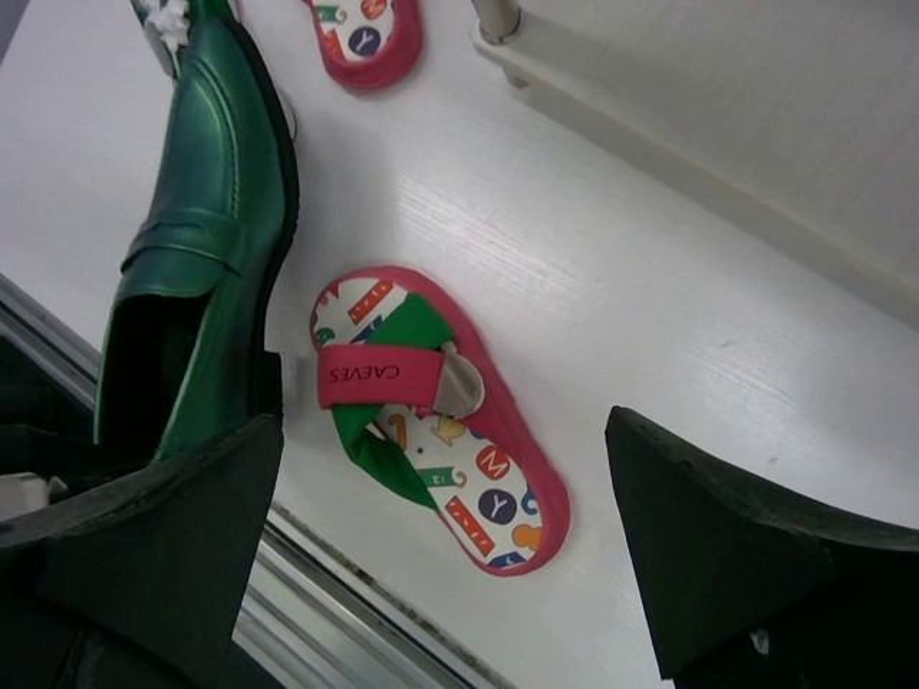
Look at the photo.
### Is the green sneaker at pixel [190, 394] currently positioned right of the claw?
A. Yes B. No
B.

### In terms of the image's left and right, which way does the flip-flop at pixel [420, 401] go to reach the green sneaker?
A. right B. left
B.

### Moving forward 9 cm, would the gripper's fingertips stop short of the flip-flop?
A. No B. Yes
B.

